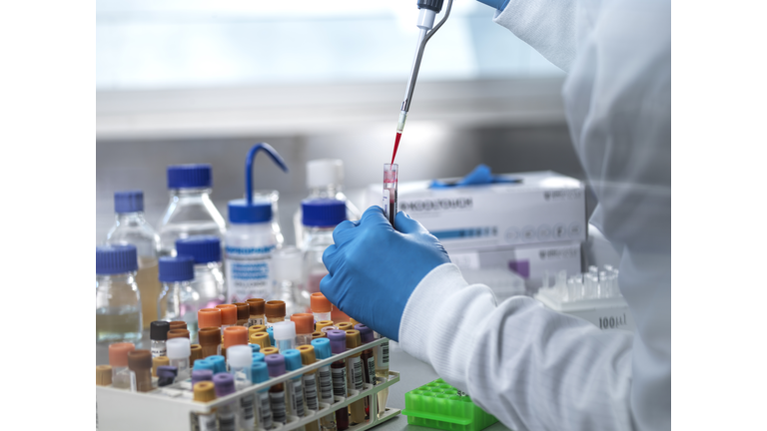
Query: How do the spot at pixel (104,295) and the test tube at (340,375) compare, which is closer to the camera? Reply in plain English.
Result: Of the spot at pixel (104,295) and the test tube at (340,375), the lower depth value goes to the test tube at (340,375).
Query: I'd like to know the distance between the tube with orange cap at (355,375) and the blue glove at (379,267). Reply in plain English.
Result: The Euclidean distance from the tube with orange cap at (355,375) to the blue glove at (379,267) measures 10.4 centimetres.
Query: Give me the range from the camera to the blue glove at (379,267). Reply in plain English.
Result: From the viewpoint of this photo, the blue glove at (379,267) is 81.2 centimetres away.
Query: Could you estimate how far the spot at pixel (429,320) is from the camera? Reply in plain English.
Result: In this image, the depth of the spot at pixel (429,320) is roughly 76.9 centimetres.
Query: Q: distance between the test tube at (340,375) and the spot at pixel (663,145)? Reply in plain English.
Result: As the crow flies, the test tube at (340,375) to the spot at pixel (663,145) is 35.0 centimetres.
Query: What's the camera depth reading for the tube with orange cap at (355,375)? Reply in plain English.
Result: The range from the camera to the tube with orange cap at (355,375) is 82.0 centimetres.
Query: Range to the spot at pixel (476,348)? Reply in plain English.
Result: Looking through the camera, the spot at pixel (476,348) is about 74.3 centimetres away.
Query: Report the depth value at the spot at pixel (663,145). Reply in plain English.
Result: The z-distance from the camera to the spot at pixel (663,145) is 72.7 centimetres.
